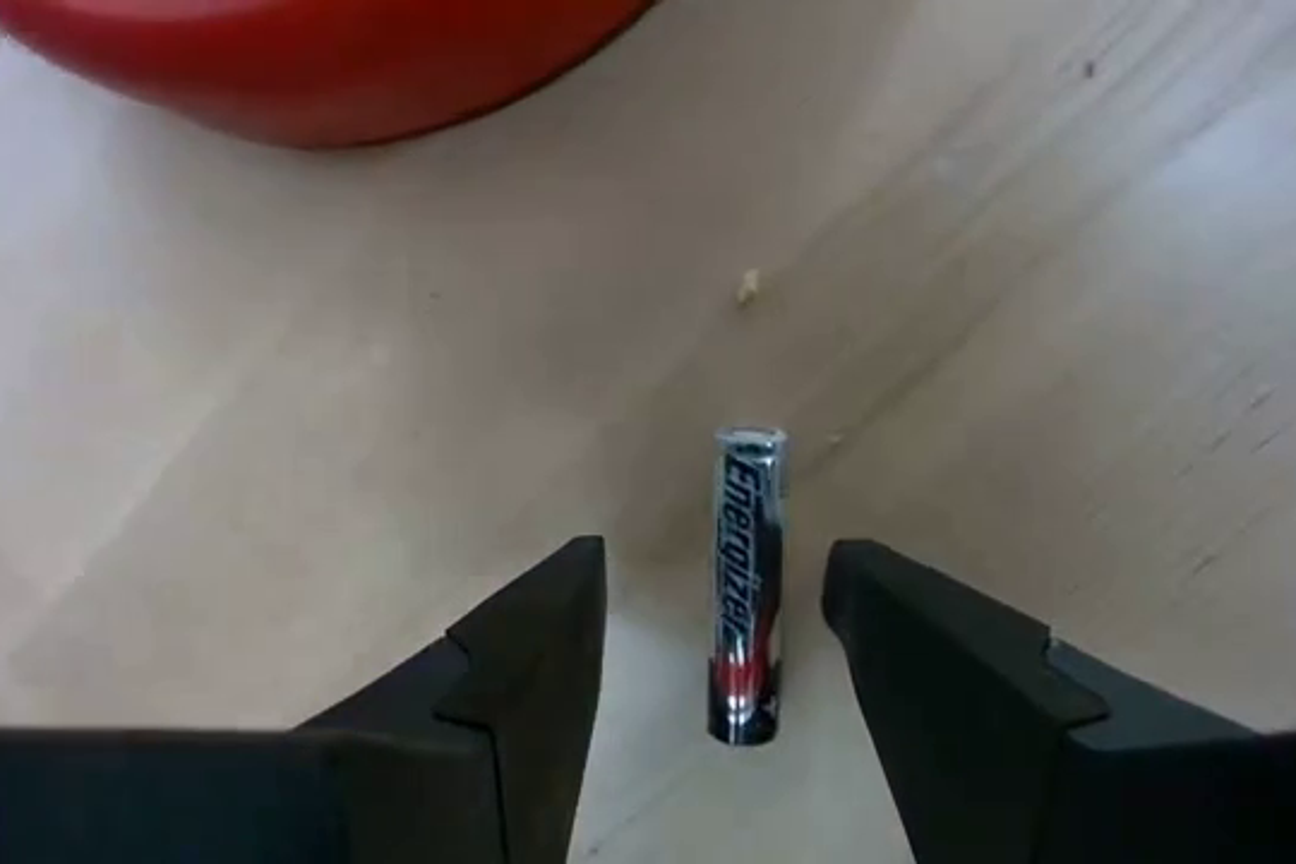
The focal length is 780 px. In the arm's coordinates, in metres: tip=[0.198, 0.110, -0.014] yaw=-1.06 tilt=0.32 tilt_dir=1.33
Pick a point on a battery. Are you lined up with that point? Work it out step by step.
Battery: at (752, 447)
Where the gripper would land: (737, 575)
Error right in the image ≈ 0.001 m
Error up in the image ≈ 0.019 m
Image right, in the arm's axes = (cos(yaw), sin(yaw)) = (cos(-1.06), sin(-1.06)) = (0.489, -0.872)
Image up, in the arm's axes = (-sin(yaw), cos(yaw)) = (0.872, 0.489)
Move = error right · image right + error up · image up = 0.001 · (0.489, -0.872) + 0.019 · (0.872, 0.489) = (0.017, 0.008) m
Goal = tip + move = (0.198, 0.110) + (0.017, 0.008) = (0.215, 0.118) m
Length of the move = √(0.017² + 0.008²) = 0.019 m
Lined up (within 0.02 m)? 0.019 < 0.02, so yes
